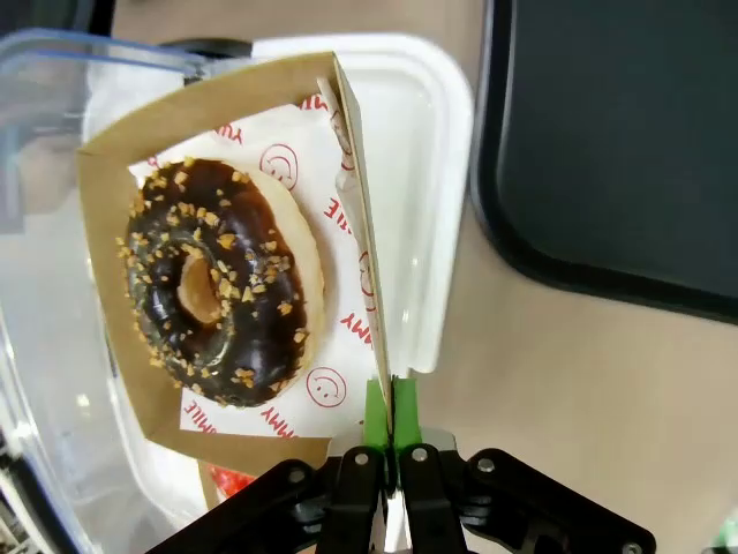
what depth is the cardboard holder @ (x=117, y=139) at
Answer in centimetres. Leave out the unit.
13.6

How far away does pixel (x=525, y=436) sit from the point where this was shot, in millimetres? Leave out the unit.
254

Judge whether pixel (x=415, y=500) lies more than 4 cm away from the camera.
yes

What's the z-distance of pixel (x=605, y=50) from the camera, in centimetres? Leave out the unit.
17.4

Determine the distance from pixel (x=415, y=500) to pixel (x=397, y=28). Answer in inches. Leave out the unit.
9.0

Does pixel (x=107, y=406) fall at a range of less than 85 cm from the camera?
yes

